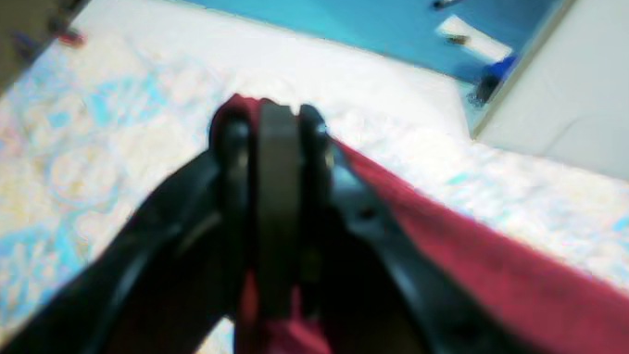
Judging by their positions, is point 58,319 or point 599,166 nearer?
point 58,319

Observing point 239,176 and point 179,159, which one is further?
point 179,159

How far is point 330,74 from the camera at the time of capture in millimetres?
806

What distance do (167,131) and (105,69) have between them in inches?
5.77

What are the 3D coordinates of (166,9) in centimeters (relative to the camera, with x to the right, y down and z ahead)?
(-24.8, -27.9, 81.6)

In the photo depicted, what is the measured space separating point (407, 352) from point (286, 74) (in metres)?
0.732

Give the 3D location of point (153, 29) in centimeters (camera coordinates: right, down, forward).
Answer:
(-25.4, -23.2, 76.8)

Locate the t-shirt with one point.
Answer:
(599,349)

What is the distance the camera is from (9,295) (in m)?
0.434

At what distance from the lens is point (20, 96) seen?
0.598 metres

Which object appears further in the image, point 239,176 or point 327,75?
point 327,75

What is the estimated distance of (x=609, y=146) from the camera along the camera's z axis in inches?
30.20

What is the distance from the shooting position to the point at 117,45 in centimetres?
71.4

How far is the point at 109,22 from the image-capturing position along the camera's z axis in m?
0.751

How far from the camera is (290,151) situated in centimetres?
10.2

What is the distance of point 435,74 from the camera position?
882 mm

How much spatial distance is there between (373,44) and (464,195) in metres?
0.355

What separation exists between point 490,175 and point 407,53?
299mm
